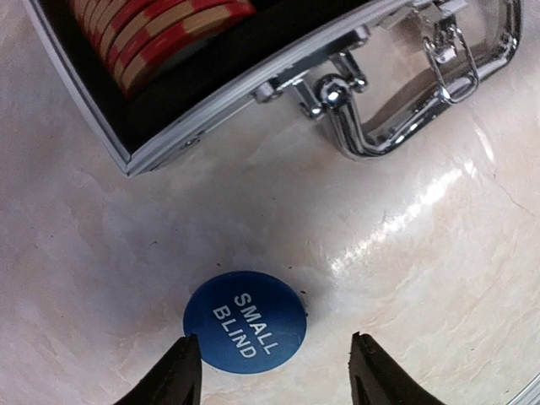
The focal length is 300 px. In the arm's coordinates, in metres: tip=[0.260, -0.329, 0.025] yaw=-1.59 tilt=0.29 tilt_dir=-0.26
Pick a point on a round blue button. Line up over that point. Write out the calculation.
Round blue button: pixel (246, 316)
Spot straight below the gripper: (272, 331)
Error right in the image: about -0.009 m
Error up in the image: about 0.008 m
Image right, in the arm's axes = (cos(yaw), sin(yaw)) = (cos(-1.59), sin(-1.59)) = (-0.019, -1.000)
Image up, in the arm's axes = (-sin(yaw), cos(yaw)) = (1.000, -0.019)
Move = error right * image right + error up * image up = -0.009 * (-0.019, -1.000) + 0.008 * (1.000, -0.019) = (0.008, 0.009) m
Target = tip + move = (0.260, -0.329) + (0.008, 0.009) = (0.268, -0.320) m
Distance to move = sqrt(0.008^2 + 0.009^2) = 0.012 m
Lined up before the move (within 0.02 m)? 0.012 < 0.02, so yes
